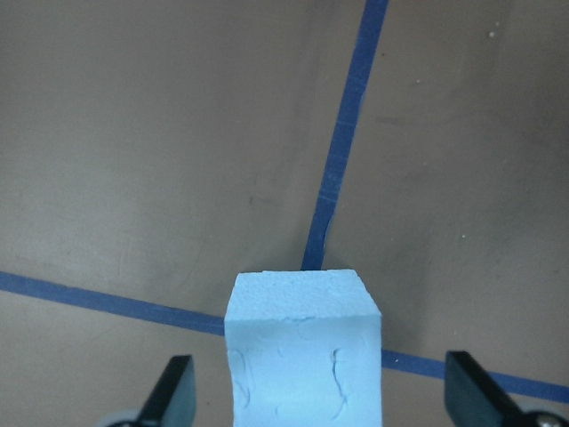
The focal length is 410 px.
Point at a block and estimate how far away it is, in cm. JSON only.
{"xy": [303, 329], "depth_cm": 15.1}
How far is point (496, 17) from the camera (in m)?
0.187
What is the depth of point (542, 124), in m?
0.196
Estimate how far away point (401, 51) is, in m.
0.189
